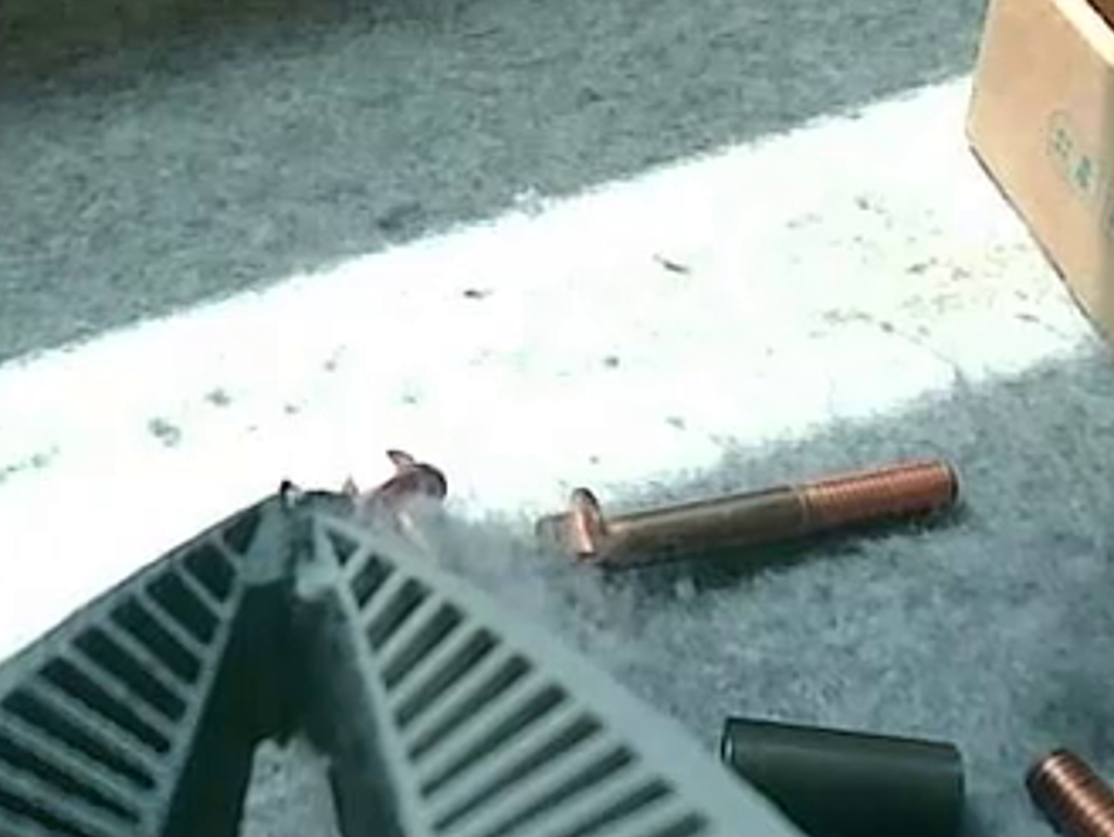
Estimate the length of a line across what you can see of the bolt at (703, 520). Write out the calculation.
True span ~ 7.6 cm
Edges: (539, 536), (961, 497)
Apparent span = sqrt((961 - 539)**2 + (536 - 497)**2) = 424 px
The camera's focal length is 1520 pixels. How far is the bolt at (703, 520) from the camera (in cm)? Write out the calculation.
Distance = focal length * true span / apparent span = 1520 * 7.6 / 424 = 27.2 cm
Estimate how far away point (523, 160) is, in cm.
35.4
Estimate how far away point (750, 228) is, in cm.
33.0
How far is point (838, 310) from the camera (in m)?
0.31
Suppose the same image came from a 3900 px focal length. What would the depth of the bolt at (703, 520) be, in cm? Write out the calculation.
Distance = focal length * true span / apparent span = 3900 * 7.6 / 424 = 69.9 cm
